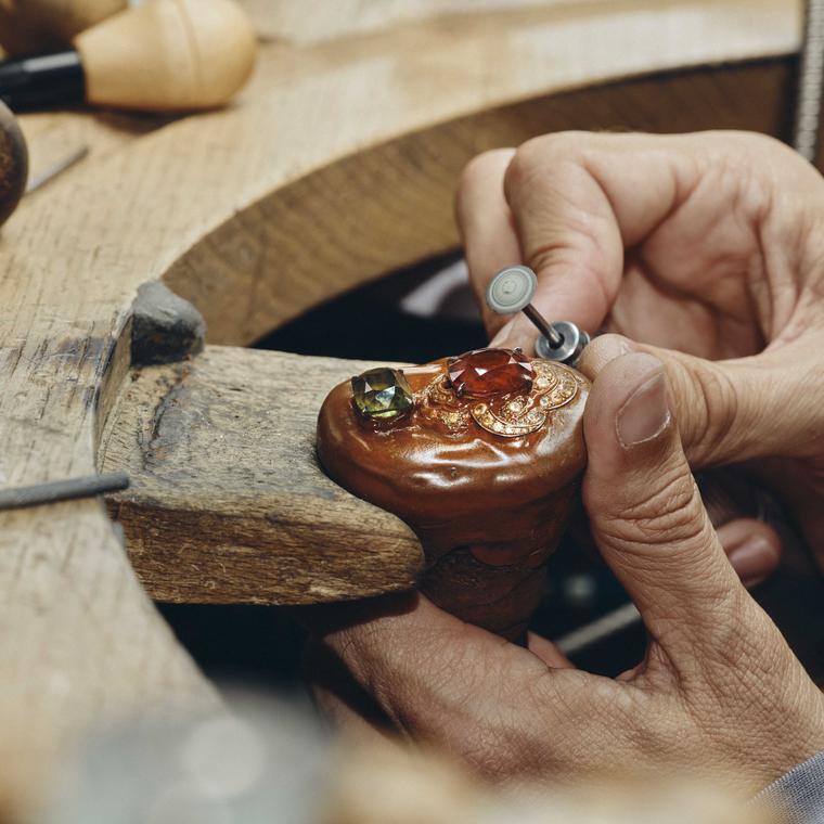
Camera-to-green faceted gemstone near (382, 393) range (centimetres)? 31.6 cm
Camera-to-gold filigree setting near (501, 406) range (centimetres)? 32.0 cm
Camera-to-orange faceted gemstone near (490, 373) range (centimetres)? 32.3 cm
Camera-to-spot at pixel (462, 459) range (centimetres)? 31.1 cm
